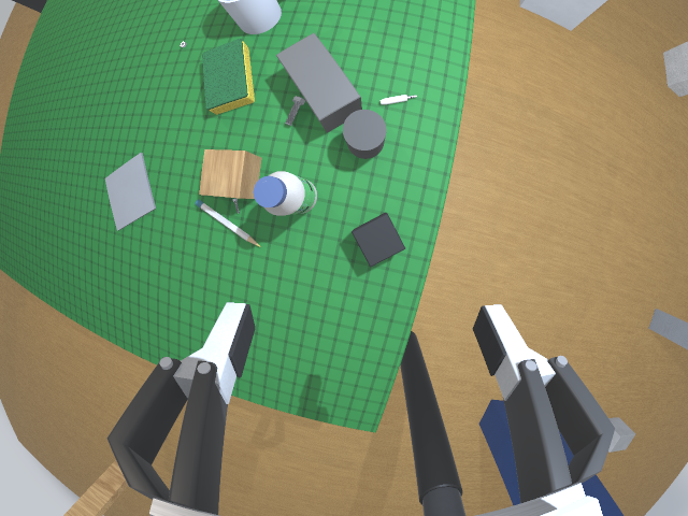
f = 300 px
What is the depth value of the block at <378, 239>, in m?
Depth: 0.355 metres.
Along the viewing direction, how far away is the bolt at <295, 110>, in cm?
That's 37.3 centimetres.
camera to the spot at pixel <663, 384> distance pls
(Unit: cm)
Looks like 115.2 centimetres.
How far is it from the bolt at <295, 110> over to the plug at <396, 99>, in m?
The distance is about 0.135 metres.
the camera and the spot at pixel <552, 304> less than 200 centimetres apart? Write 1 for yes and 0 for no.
1
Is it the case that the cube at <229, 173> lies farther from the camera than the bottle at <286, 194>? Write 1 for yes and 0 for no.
1
